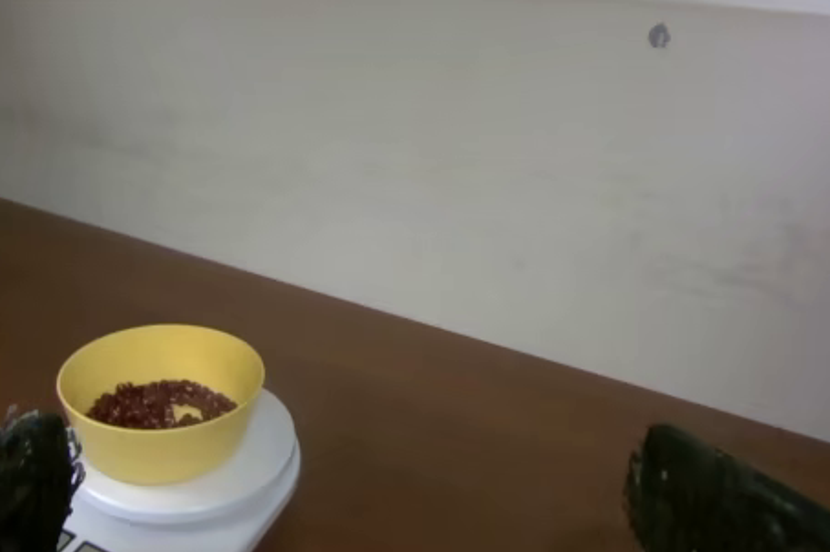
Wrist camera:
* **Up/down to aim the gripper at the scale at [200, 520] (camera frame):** down
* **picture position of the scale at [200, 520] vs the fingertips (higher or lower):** lower
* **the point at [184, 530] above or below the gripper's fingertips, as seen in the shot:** below
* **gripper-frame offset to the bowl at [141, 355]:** 0.150 m left, then 0.175 m down, then 0.259 m forward
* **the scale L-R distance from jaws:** 0.087 m left
